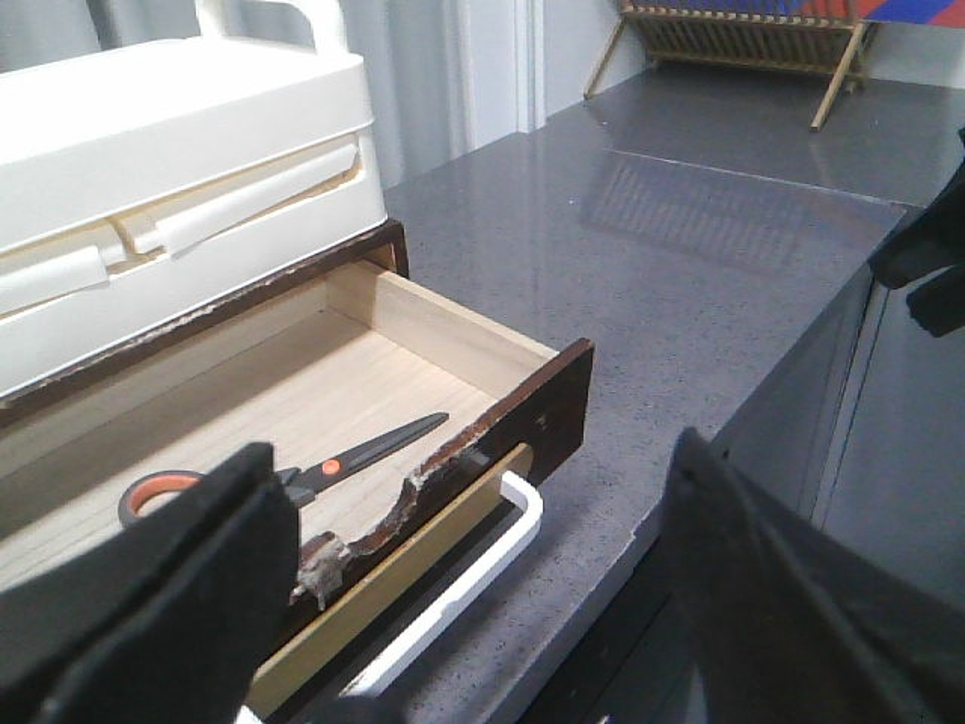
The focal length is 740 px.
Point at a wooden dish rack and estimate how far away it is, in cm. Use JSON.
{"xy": [819, 36], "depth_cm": 123.6}
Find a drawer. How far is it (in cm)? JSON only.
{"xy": [320, 358], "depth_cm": 51.2}
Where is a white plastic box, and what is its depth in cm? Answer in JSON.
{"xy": [175, 169], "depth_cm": 37.2}
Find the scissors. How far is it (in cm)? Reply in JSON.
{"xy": [303, 486], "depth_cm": 41.0}
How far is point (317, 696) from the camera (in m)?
0.313
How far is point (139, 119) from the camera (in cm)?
35.4
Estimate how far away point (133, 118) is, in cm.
35.5
